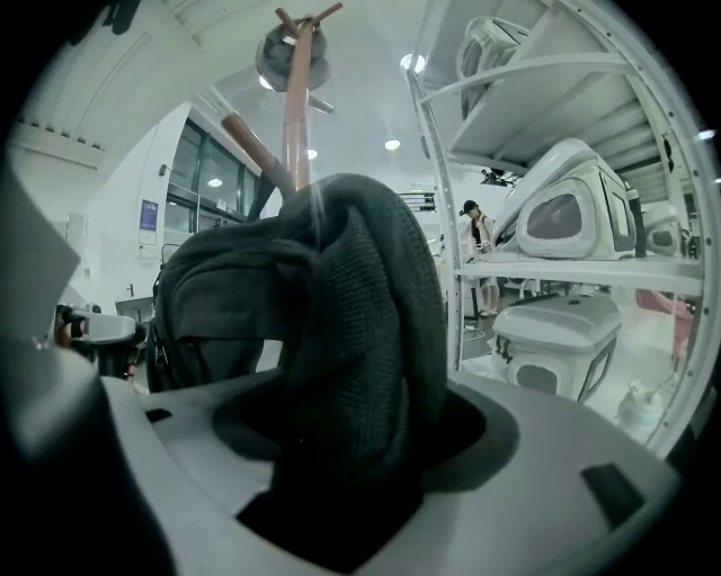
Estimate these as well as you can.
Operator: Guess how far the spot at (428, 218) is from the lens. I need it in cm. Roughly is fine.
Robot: Roughly 547 centimeters from the viewpoint.
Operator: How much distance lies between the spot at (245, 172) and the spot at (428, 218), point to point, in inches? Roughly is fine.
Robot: My estimate is 242 inches.
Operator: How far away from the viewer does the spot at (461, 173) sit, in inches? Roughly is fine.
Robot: The spot at (461, 173) sits about 162 inches away.
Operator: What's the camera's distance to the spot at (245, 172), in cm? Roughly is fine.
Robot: Approximately 404 centimeters.
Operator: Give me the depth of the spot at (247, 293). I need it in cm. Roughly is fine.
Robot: Maybe 14 centimeters.
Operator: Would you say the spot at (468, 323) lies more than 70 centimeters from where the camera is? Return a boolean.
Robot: True
